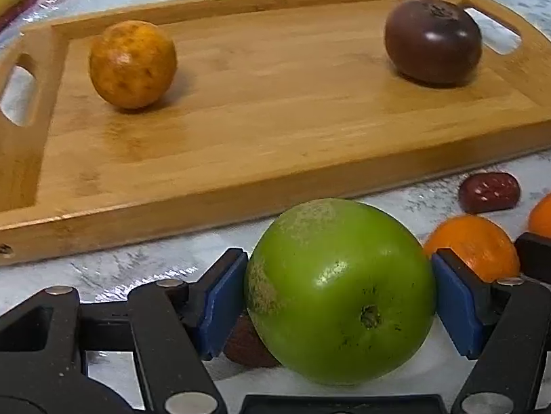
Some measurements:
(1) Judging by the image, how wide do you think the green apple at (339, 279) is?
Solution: 5.1 cm
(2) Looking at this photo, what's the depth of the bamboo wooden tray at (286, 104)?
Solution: 29.7 cm
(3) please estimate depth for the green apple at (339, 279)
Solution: 12.1 cm
